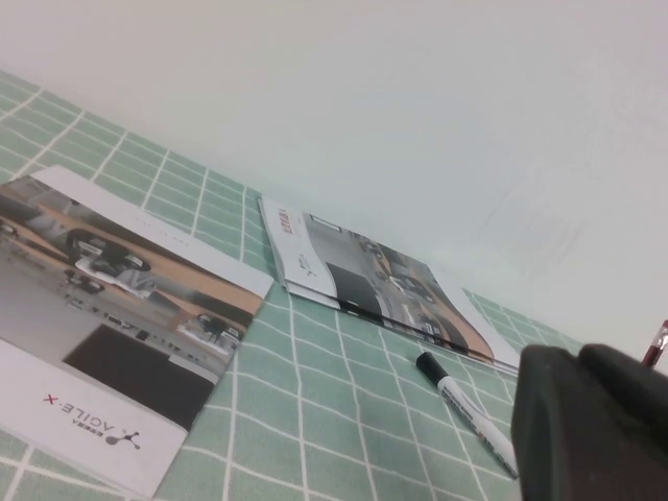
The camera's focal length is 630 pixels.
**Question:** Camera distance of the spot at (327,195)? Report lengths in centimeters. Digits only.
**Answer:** 80.2

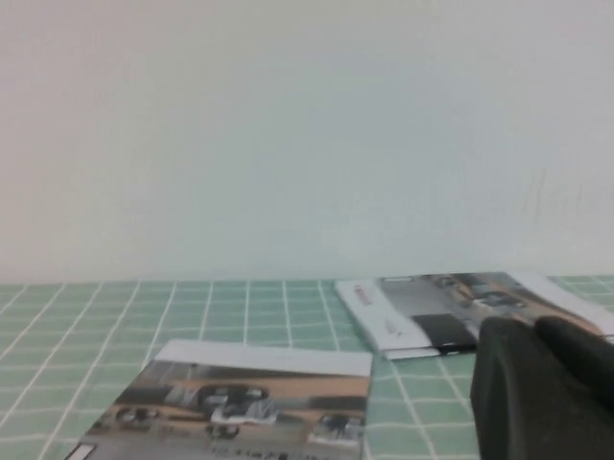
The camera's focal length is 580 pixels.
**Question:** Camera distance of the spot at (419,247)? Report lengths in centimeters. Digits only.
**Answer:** 82.0

